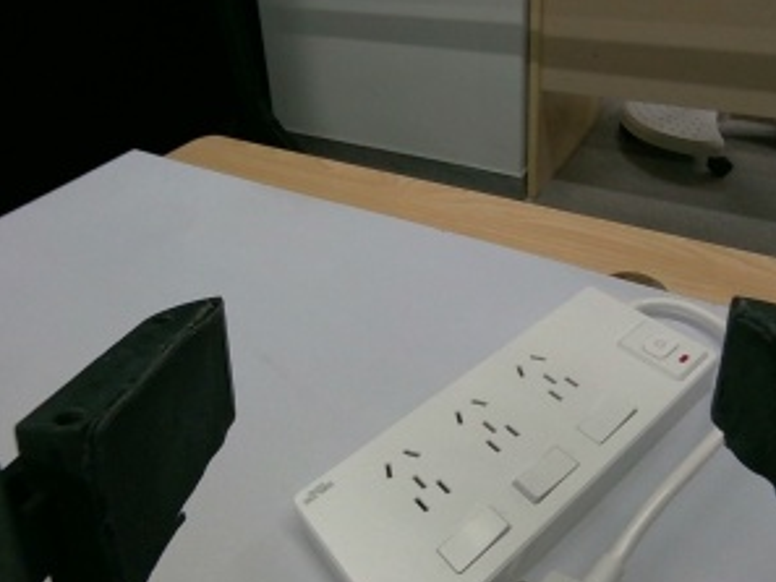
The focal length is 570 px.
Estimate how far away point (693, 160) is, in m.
1.684
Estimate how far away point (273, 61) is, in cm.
179.3
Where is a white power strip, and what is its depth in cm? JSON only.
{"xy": [445, 507], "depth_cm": 24.3}
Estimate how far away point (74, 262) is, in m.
0.465
